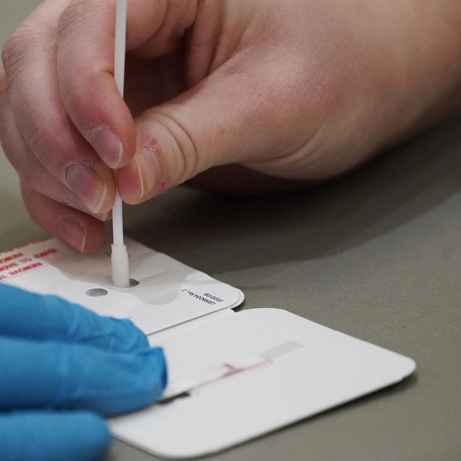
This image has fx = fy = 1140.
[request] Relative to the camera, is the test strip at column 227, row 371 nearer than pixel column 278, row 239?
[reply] Yes
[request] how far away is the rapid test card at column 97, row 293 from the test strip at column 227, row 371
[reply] approx 2.4 inches
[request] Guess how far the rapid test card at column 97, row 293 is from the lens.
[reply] Roughly 12.8 inches from the viewpoint.
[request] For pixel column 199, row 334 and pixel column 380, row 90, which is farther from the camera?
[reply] Pixel column 380, row 90 is further.
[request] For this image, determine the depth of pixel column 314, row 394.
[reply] It's roughly 10.3 inches from the lens.
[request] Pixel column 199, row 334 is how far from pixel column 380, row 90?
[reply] The distance is about 4.4 inches.
